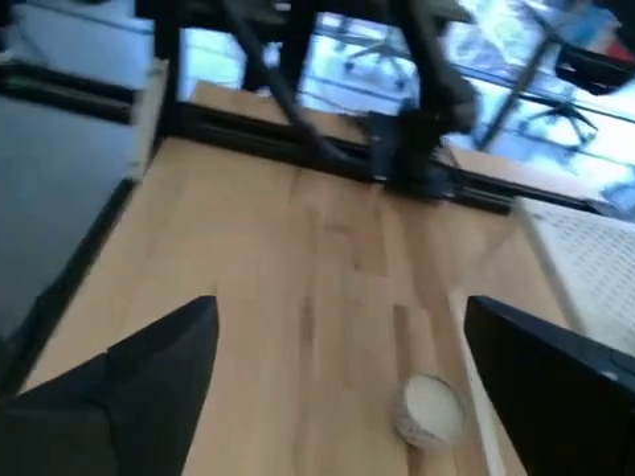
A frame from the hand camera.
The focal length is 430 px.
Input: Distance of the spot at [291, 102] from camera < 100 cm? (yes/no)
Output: yes
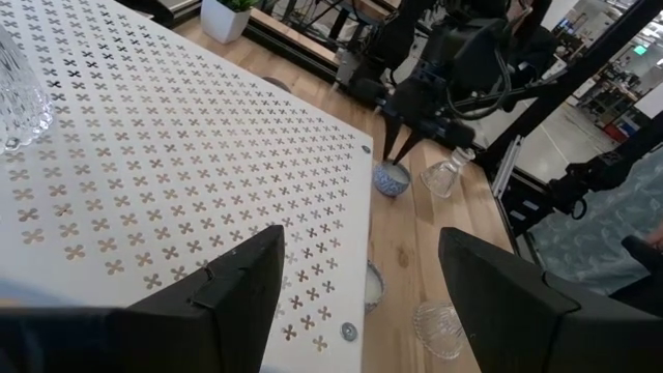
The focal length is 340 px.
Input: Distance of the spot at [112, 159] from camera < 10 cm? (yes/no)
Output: no
